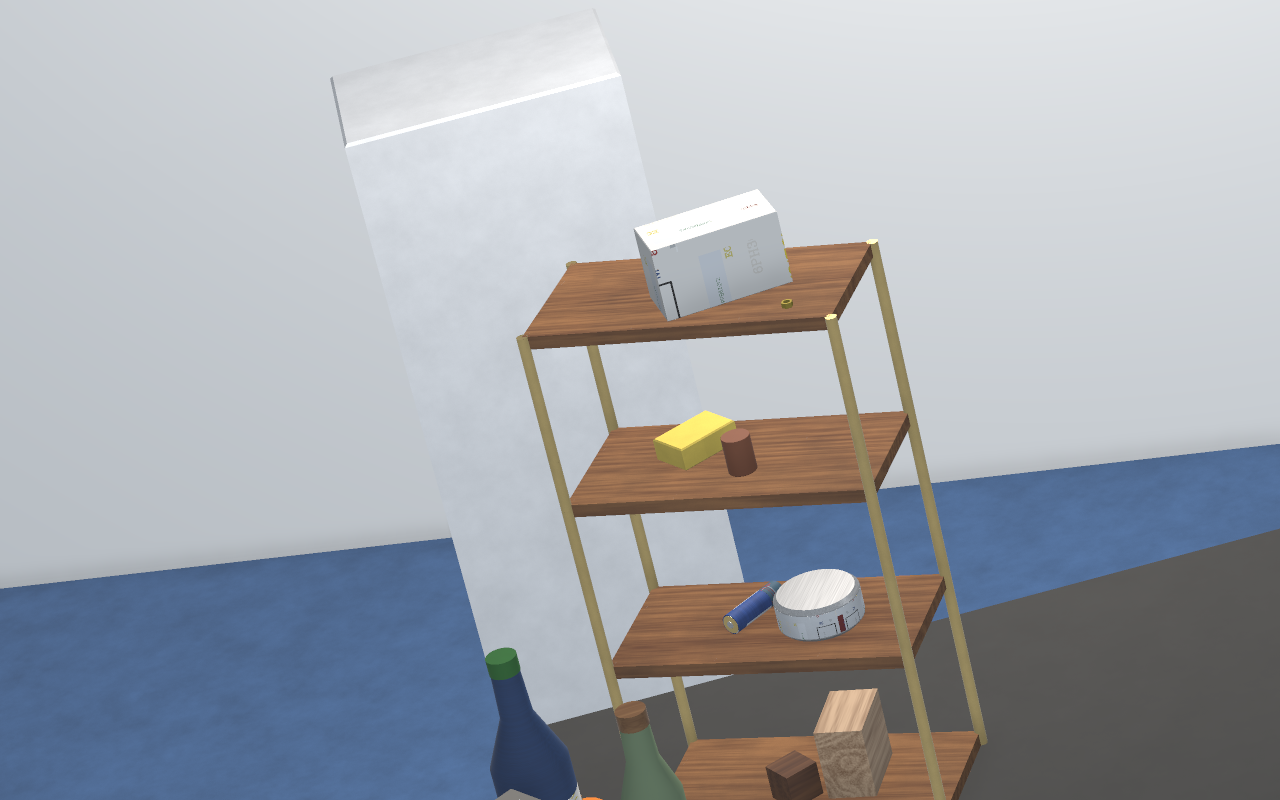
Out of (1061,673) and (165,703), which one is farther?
(165,703)

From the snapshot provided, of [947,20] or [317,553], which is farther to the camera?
[317,553]

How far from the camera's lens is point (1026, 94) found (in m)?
6.295

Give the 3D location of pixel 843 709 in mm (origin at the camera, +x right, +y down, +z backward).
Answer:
(198, 301, -4270)

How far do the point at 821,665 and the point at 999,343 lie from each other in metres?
2.386

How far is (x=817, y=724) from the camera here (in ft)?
13.963

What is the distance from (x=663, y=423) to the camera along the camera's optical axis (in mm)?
5732

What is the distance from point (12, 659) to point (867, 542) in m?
1.348

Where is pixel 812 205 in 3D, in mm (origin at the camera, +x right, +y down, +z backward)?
(253, -285, -6438)

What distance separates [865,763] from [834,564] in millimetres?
2222

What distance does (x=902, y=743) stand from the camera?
4.336 metres

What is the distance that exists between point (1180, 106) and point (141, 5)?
152.9 centimetres

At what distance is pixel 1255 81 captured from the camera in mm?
6224

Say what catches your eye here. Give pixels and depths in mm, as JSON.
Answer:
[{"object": "bottle", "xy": [525, 739], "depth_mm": 4085}]

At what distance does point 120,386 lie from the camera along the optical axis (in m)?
6.792

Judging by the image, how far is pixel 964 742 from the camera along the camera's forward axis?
4.312 meters

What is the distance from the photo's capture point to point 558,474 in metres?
4.134
